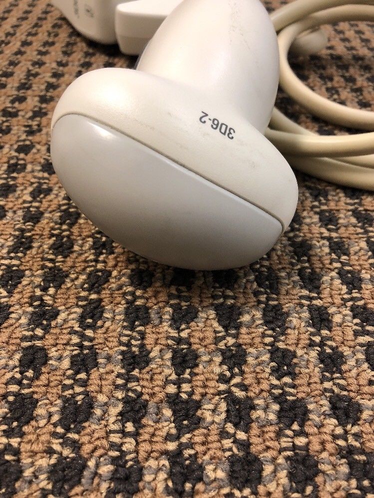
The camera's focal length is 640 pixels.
The length of the model number marking at pixel (217,125) is about 1.1 cm.
Measured from the camera, the model number marking at pixel (217,125) is 18.6 cm away.
